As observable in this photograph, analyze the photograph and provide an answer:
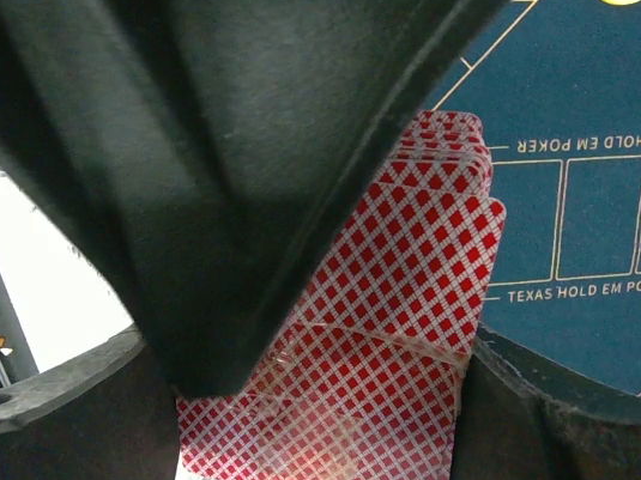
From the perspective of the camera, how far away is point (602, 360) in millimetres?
406

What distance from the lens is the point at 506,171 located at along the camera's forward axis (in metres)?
0.354

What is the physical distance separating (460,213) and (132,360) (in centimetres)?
6.3

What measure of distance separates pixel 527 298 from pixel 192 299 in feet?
1.156

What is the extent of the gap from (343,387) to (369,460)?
1.8 cm

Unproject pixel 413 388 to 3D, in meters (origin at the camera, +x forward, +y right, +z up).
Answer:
(0.080, 0.014, -0.023)

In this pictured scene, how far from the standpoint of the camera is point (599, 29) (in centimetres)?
33.5

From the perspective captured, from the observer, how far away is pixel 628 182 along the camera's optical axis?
0.367 m

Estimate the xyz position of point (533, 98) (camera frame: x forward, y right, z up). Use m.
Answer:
(0.342, 0.140, 0.093)

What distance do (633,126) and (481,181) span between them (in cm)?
32.4

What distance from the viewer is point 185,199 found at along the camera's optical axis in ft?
0.221

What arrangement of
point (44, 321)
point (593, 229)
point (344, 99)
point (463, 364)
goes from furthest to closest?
point (593, 229), point (44, 321), point (463, 364), point (344, 99)

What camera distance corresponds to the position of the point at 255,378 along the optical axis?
11.4 cm

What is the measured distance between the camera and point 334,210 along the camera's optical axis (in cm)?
6.6

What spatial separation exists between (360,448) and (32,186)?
0.275 feet

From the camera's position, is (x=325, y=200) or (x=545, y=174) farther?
(x=545, y=174)

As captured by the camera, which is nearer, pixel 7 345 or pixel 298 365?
pixel 298 365

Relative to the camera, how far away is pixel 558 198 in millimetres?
364

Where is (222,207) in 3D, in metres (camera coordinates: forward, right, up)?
(0.068, -0.013, 0.004)

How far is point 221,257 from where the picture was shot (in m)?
0.073

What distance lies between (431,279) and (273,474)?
0.060 m

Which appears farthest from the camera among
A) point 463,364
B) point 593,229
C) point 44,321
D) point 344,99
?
point 593,229

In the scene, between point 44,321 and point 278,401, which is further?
point 44,321
